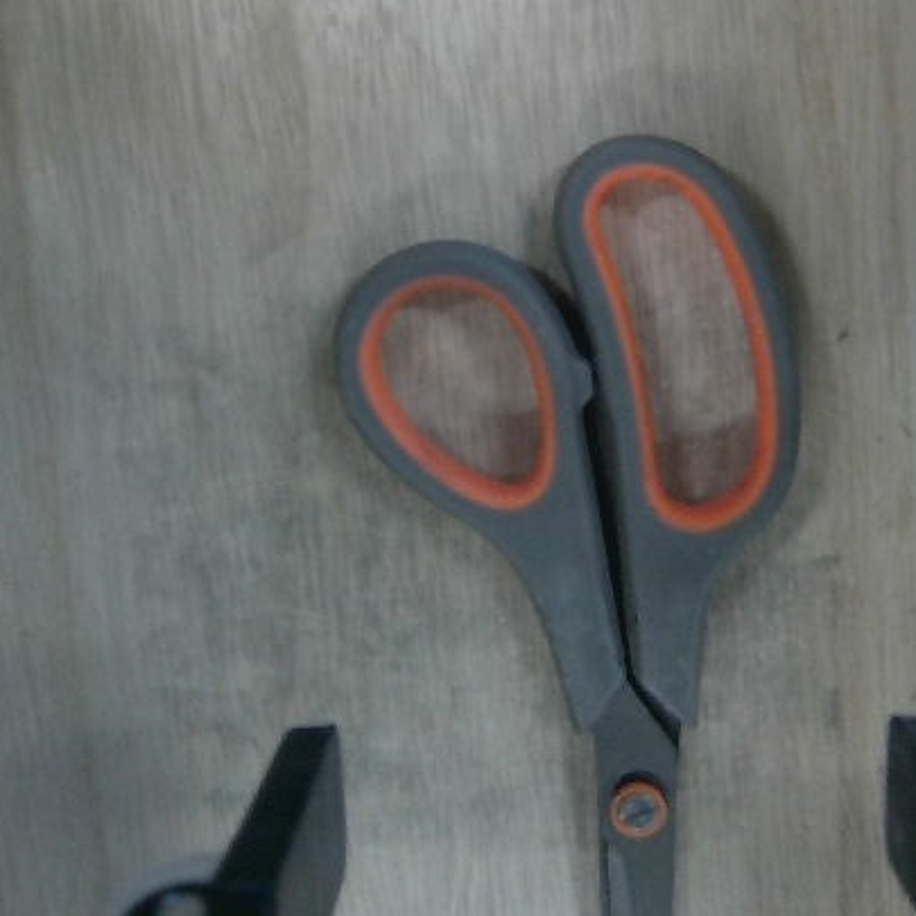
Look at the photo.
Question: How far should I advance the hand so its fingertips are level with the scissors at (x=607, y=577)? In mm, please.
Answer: 28 millimeters.

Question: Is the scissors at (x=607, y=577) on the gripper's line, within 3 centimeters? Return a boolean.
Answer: True

